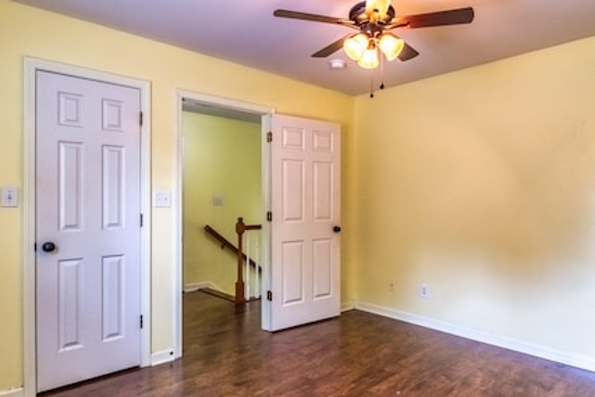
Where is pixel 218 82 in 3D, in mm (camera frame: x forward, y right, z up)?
(3489, -640, 970)

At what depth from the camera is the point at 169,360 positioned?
317 centimetres

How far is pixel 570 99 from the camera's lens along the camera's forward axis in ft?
9.02

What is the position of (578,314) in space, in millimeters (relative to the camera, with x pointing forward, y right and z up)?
(2685, 2090, -857)

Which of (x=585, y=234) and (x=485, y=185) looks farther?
(x=485, y=185)

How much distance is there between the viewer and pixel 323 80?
3.95 metres

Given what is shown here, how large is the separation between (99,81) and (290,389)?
2438mm

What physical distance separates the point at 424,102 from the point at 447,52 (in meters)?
0.77

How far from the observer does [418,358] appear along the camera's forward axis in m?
2.98

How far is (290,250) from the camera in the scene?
153 inches

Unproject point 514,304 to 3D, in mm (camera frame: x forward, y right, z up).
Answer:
(3053, 1797, -872)

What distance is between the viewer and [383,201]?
13.8 feet

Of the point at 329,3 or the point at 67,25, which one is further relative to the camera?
the point at 67,25

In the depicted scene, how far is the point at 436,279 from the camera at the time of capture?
3.65 meters

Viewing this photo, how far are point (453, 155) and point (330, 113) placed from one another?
1422mm

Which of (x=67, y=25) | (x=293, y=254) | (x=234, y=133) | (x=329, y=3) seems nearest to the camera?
(x=329, y=3)

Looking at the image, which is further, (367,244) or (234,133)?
(234,133)

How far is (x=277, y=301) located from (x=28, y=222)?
6.57 feet

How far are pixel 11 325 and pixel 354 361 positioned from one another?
2226 millimetres

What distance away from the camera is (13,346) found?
263 cm

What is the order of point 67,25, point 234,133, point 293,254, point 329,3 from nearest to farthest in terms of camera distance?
point 329,3 → point 67,25 → point 293,254 → point 234,133

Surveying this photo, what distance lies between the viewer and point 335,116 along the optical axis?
435cm

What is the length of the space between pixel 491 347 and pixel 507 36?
2447mm
